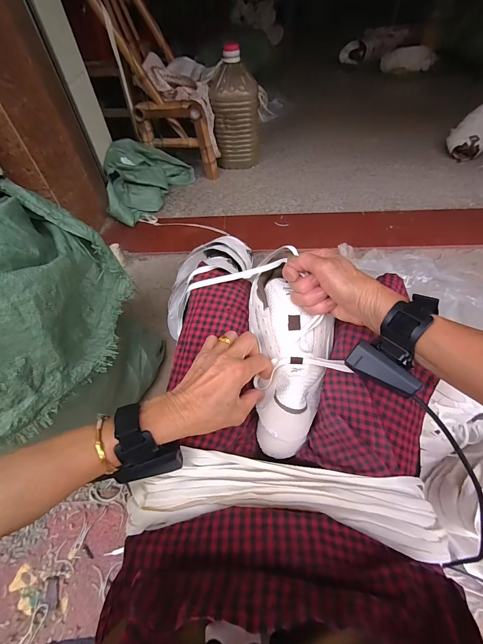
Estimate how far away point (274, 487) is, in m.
0.297
